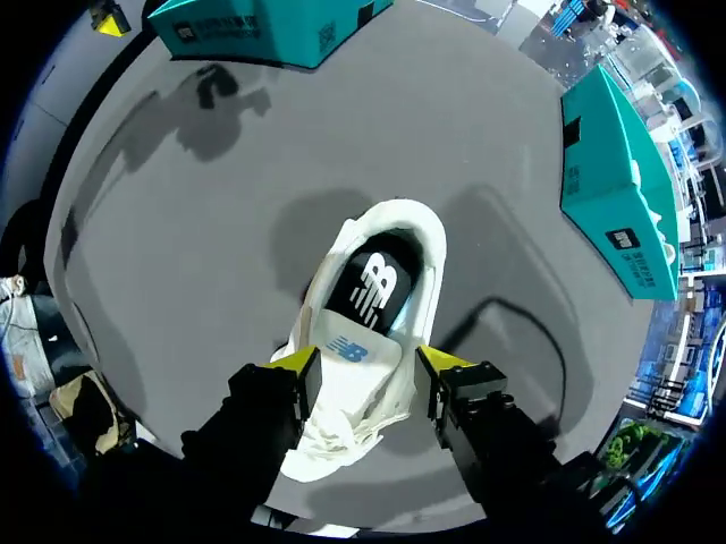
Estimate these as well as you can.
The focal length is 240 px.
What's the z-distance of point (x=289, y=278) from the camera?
around 229 millimeters

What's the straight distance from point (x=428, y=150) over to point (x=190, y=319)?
around 335 millimeters

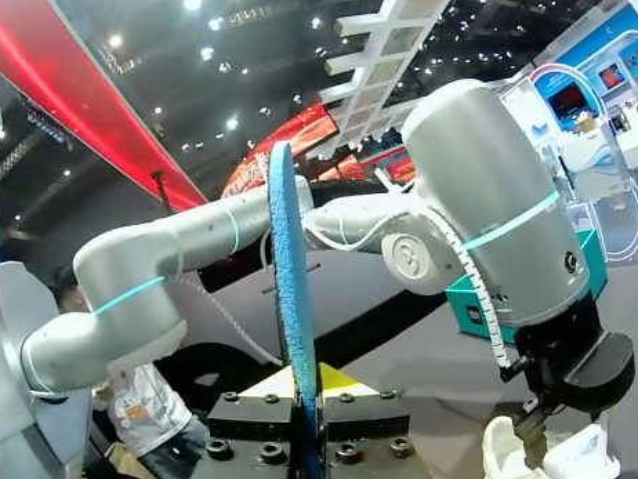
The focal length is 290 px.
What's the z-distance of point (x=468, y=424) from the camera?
around 392 millimeters

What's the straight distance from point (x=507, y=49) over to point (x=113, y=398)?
around 11144 millimeters

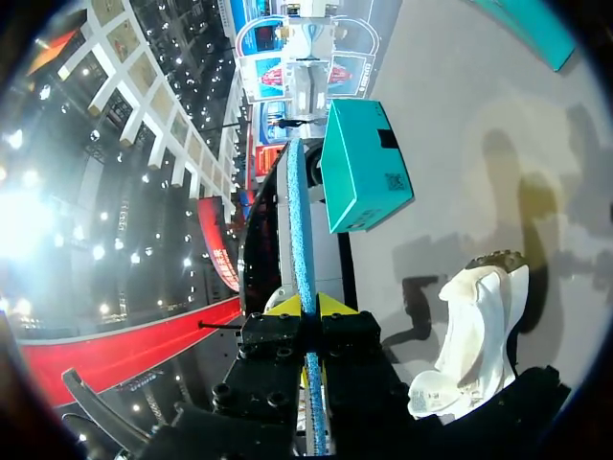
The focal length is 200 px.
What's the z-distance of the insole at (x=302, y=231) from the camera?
around 99 millimeters

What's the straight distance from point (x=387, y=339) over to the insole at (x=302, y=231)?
around 672 millimeters

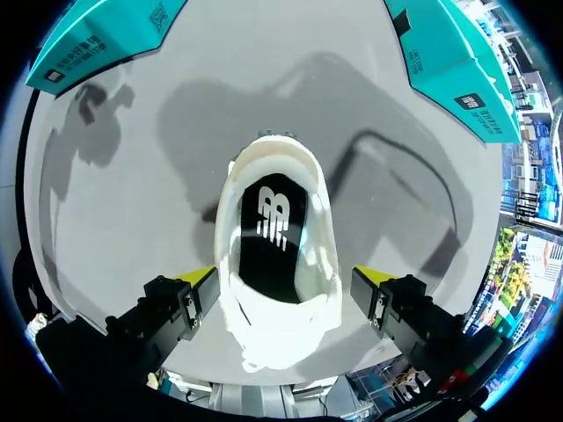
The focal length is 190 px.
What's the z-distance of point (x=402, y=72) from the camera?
around 210 millimeters

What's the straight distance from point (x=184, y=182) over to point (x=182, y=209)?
around 32 millimeters

